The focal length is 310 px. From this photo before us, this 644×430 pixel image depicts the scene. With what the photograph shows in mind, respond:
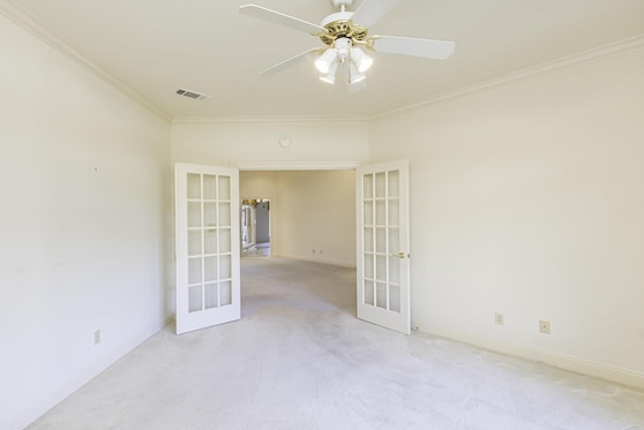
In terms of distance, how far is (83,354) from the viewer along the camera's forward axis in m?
2.40

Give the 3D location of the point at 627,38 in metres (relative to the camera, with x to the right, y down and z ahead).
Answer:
(2.23, -1.29, 2.36)

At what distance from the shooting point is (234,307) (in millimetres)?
3932

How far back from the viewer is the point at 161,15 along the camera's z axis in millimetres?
1944

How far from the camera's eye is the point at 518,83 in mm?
2896

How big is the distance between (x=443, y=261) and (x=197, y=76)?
3.04m

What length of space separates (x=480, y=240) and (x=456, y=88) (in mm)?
1537

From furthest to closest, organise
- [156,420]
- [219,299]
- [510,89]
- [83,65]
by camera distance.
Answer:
1. [219,299]
2. [510,89]
3. [83,65]
4. [156,420]

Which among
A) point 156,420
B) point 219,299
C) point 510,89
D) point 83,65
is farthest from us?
point 219,299

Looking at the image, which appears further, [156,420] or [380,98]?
[380,98]

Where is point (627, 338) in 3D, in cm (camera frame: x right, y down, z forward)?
(234, 95, 245)

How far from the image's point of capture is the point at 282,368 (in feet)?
8.84

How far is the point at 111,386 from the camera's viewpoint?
7.80ft

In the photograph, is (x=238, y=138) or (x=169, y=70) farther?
(x=238, y=138)

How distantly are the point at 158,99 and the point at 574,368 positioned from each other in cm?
463

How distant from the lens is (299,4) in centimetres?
185

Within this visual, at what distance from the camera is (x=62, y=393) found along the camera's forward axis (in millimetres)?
2191

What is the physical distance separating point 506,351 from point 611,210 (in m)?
1.49

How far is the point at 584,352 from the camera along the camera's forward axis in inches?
103

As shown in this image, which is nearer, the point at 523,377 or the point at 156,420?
the point at 156,420

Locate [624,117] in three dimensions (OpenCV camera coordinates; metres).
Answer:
(2.30, -0.75, 2.45)

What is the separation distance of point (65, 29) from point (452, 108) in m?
3.33

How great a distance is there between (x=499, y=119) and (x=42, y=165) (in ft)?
12.3
